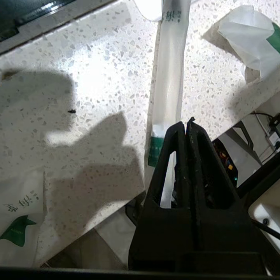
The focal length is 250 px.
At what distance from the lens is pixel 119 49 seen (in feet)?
0.738

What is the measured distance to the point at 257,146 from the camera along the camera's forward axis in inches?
54.16

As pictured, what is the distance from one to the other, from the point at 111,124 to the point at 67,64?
61 mm

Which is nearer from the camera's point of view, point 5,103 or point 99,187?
point 5,103

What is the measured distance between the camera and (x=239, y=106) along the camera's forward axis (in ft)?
0.878

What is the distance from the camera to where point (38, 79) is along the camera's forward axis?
21.3cm

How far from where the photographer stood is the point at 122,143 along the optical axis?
0.786 feet

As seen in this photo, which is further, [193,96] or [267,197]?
[267,197]

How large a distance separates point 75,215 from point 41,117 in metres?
0.094

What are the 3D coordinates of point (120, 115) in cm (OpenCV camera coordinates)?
(-1.7, -2.2, 23.5)

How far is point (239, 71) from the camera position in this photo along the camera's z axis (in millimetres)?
259

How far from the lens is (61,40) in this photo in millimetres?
213

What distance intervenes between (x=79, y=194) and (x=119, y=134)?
0.215 feet

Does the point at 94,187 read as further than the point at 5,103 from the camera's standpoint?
Yes

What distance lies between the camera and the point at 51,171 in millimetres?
228

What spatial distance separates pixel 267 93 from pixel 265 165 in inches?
9.77

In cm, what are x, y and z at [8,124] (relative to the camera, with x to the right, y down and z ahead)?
(-10.4, -1.2, 21.3)

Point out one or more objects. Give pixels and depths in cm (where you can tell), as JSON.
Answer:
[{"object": "flatter sachet", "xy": [10, 218], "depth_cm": 19.2}, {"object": "green label", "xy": [278, 40], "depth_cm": 22.5}, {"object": "long clear-wrapped stick", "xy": [169, 74]}]
